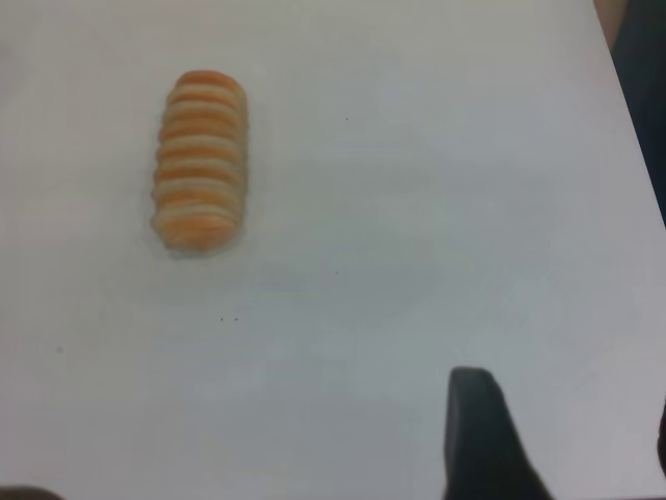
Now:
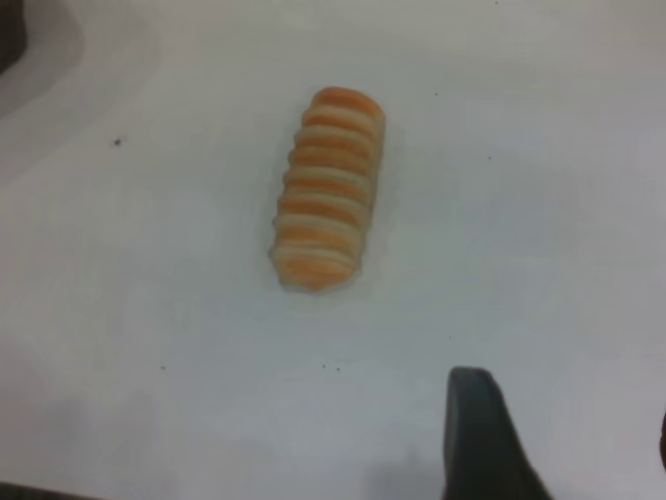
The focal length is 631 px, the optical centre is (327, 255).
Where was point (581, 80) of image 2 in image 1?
[413, 52]
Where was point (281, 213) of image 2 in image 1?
[158, 183]
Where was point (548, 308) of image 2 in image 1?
[416, 238]
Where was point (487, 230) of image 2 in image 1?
[353, 181]
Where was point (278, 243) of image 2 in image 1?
[159, 210]
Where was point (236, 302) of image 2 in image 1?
[127, 276]
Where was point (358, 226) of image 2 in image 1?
[233, 183]
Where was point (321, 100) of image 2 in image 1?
[184, 81]
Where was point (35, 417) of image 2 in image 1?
out of view
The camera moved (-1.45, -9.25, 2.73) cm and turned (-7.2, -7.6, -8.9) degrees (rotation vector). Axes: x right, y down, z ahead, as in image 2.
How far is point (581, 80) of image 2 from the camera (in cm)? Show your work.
Match in image 1: (413, 52)
Lens distortion: small
Without the rotation = (413, 52) rotated by (7.2, 7.6, 8.9) degrees = (547, -23)
Parallax in y = -23 - 80 = -103 px
Pixels from centre = -23 - 255 = -278 px
Depth = (focal length · move down - pixels from centre · move ahead) / parallax = (631 · (-9.25) - (-278) · 2.73) / (-103) = (-5836.75 - (-758.94)) / (-103) = -5077.81 / (-103) = 49.3 cm
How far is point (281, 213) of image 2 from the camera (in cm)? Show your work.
Match in image 1: (158, 183)
Lens distortion: small
Without the rotation = (158, 183) rotated by (7.2, 7.6, 8.9) degrees = (261, 85)
Parallax in y = 85 - 213 = -128 px
Pixels from centre = 85 - 255 = -170 px
Depth = (focal length · move down - pixels from centre · move ahead) / parallax = (631 · (-9.25) - (-170) · 2.73) / (-128) = (-5836.75 - (-464.1)) / (-128) = -5372.65 / (-128) = 42.0 cm
